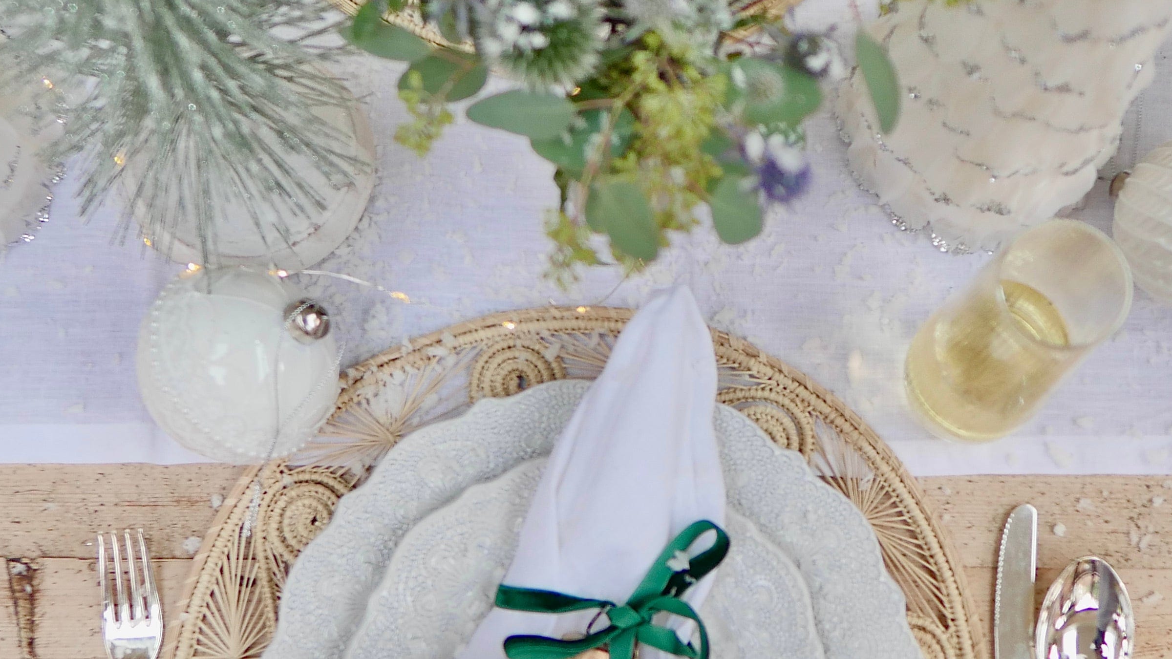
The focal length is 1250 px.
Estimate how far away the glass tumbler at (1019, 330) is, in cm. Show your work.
Edges: (923, 419), (1110, 237)
Physical span ≈ 16.3 cm
Span in pixels = √((1110 − 923)² + (419 − 237)²) = 261 px
Depth = focal length × physical span ÷ span in pixels = 1250 × 16.3 ÷ 261 = 78.1 cm
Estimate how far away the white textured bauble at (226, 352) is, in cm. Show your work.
Edges: (137, 361), (338, 361)
Physical span ≈ 11.9 cm
Span in pixels = 338 − 137 = 201 px
Depth = focal length × physical span ÷ span in pixels = 1250 × 11.9 ÷ 201 = 74.0 cm
